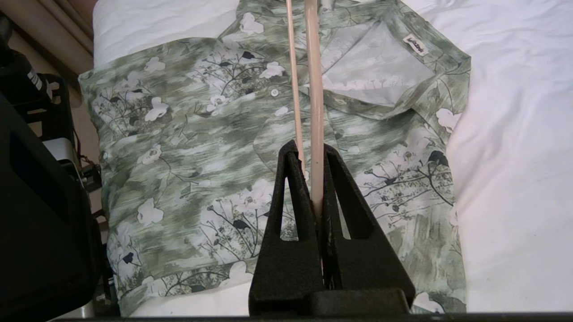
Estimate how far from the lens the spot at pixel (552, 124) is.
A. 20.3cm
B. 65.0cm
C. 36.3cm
C
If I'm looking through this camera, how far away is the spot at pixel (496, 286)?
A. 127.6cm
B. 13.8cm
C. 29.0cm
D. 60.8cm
C
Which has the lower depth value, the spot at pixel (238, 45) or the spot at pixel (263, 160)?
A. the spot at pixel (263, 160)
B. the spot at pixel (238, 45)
A
